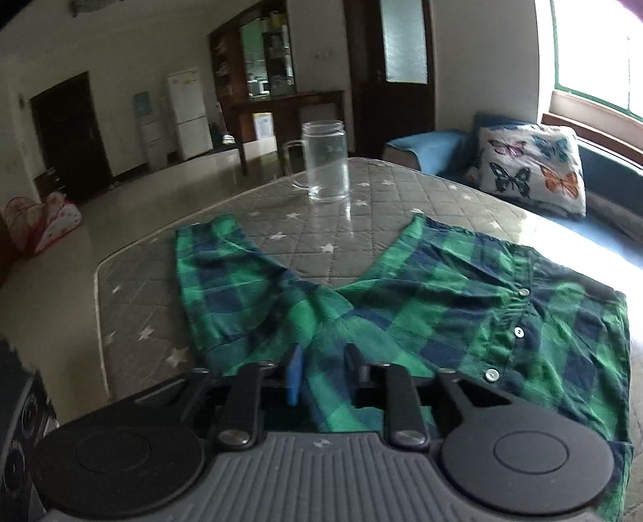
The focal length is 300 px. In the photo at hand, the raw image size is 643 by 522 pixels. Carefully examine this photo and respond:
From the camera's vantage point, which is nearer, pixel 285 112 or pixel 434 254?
pixel 434 254

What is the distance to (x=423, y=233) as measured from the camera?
1.361ft

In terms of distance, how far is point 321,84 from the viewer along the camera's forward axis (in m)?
2.51

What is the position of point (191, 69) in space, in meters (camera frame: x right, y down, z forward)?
(-1.933, -3.121, 3.351)

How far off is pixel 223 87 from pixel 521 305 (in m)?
5.12

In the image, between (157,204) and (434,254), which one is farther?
(157,204)

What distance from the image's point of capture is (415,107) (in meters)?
2.14

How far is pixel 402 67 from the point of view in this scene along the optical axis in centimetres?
213.3

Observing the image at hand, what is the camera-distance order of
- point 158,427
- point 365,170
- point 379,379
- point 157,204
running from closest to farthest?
point 158,427 → point 379,379 → point 365,170 → point 157,204

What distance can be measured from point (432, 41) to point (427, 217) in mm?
2001

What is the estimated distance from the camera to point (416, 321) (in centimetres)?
29.3

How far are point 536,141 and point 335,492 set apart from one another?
5.732 feet

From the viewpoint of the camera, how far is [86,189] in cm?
334.8

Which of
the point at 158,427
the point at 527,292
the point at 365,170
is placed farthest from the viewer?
the point at 365,170

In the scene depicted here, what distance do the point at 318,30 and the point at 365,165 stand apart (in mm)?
2554

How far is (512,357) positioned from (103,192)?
5.04 m

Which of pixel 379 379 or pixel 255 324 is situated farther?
pixel 255 324

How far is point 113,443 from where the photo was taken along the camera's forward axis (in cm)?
4.3

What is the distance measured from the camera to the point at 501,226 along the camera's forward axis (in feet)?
1.41

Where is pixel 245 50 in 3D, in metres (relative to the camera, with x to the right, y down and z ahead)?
(-1.179, -3.544, 3.559)

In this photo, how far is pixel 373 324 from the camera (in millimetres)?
282

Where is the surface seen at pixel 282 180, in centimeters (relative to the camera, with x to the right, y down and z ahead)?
(-8.9, -22.4, 66.0)

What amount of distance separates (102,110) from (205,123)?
68.75 inches
